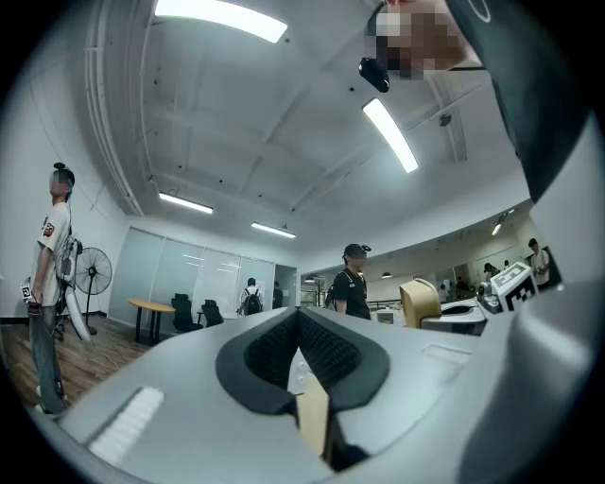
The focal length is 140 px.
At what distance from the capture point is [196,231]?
138.71 inches

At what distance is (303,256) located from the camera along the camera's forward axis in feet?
17.972

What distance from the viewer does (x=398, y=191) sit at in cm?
309.2

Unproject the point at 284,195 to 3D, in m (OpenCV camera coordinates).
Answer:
(-0.503, -1.196, 3.701)

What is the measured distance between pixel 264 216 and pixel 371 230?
10.675 ft

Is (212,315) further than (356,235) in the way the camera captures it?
No

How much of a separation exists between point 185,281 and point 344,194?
470.0 cm

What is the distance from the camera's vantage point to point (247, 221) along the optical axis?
4.644 m

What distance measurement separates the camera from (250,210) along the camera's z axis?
13.680 ft

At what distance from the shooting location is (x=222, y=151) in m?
2.408

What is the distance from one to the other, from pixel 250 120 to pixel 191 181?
209.9 cm

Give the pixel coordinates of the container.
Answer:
[420, 303]

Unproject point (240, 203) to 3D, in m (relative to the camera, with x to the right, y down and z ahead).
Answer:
(-1.795, -1.042, 3.856)

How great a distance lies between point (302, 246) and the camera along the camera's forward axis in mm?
5710

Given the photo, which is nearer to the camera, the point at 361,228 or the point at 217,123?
the point at 217,123

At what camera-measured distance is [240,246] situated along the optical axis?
4285mm

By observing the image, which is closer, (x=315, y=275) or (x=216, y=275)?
(x=216, y=275)

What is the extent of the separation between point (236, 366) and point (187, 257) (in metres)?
4.361
